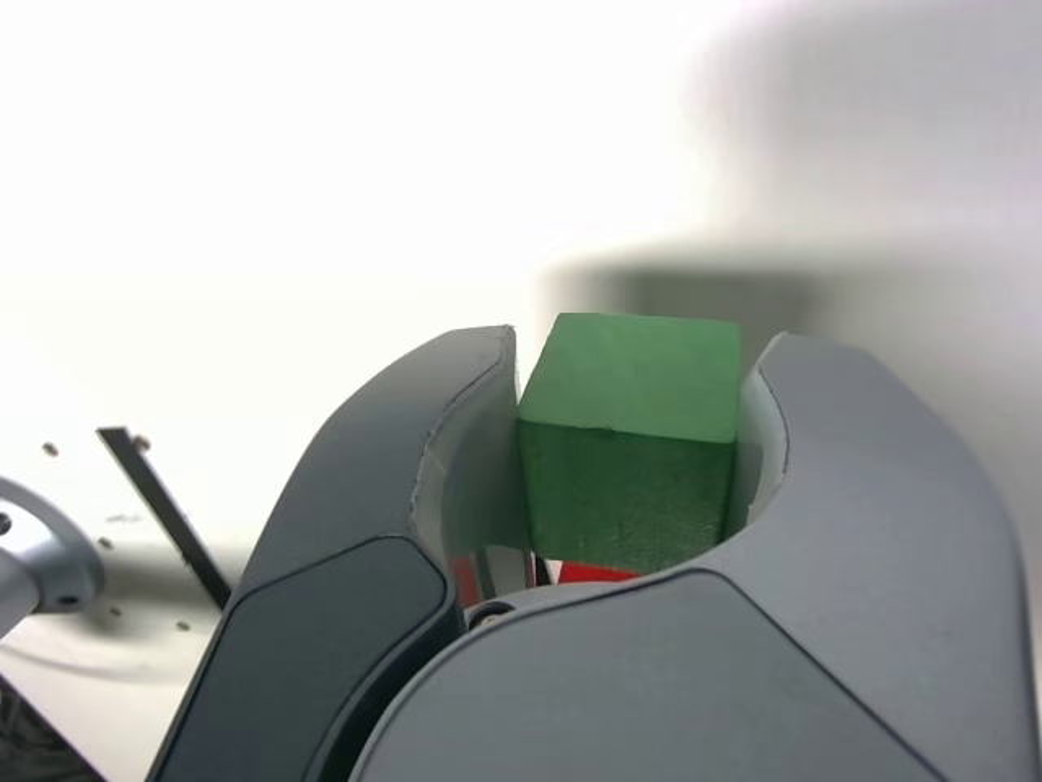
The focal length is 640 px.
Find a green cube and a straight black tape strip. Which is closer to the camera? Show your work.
Green cube: at (634, 437), depth: about 10.5 cm
Straight black tape strip: at (161, 507), depth: about 32.4 cm
Compare the depths: 10.5 < 32.4
Closer: green cube
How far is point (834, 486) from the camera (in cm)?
7.0
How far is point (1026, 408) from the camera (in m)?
0.185
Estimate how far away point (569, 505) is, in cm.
11.7
